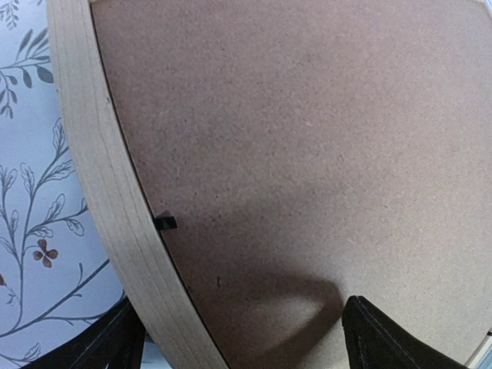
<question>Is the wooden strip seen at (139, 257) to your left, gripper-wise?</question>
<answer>yes</answer>
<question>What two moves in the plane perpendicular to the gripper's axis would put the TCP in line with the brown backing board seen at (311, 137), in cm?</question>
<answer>Go 2.7 centimeters to the right and 5.8 centimeters up.</answer>
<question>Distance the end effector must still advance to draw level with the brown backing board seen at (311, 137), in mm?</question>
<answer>Around 39 millimeters forward.</answer>
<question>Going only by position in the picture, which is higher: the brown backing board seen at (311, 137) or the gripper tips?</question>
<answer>In the picture, the brown backing board seen at (311, 137) appears higher than the gripper tips.</answer>
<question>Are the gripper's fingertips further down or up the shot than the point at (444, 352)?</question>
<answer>In the shot, the gripper's fingertips appear further up.</answer>
